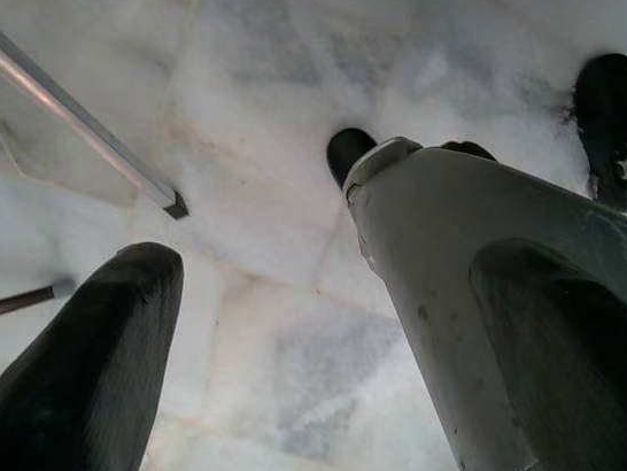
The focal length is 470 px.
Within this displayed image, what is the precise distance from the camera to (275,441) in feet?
2.233

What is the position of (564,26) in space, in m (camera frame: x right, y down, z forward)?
(0.303, -0.252, 0.566)

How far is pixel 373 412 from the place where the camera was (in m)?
0.665

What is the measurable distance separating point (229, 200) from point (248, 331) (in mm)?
186

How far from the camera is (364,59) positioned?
585 mm

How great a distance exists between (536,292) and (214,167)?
1.881 feet

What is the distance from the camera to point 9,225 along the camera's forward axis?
2.114 feet

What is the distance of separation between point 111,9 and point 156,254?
62.2 centimetres

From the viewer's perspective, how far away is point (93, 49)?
599 millimetres

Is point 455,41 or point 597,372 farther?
point 455,41

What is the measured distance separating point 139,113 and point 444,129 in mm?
401

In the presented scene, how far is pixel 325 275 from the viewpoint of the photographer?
63.4 cm

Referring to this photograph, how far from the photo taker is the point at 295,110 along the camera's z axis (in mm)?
600

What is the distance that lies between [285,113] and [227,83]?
0.084m

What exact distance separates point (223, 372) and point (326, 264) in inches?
8.63

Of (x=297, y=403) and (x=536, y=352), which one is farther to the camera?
(x=297, y=403)

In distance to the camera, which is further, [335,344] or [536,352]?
[335,344]

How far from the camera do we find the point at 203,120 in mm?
608

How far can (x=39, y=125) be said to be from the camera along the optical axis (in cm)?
61.7

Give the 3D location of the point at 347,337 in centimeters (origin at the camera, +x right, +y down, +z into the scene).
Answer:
(4.7, 14.1, 64.7)

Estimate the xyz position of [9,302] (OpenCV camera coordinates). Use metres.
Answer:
(-0.398, 0.088, 0.593)
